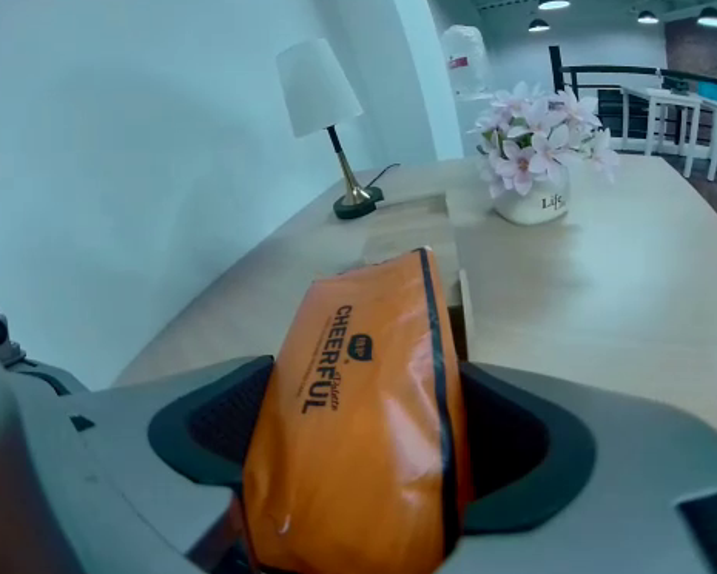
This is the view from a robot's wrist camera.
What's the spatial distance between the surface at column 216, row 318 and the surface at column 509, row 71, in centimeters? 575.6 cm
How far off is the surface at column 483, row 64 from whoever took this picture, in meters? 0.923 m
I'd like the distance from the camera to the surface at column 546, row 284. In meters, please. 0.228 m
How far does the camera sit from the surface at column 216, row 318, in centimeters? 42.2 cm
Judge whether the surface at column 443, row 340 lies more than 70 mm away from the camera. yes
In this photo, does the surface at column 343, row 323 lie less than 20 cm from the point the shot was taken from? yes
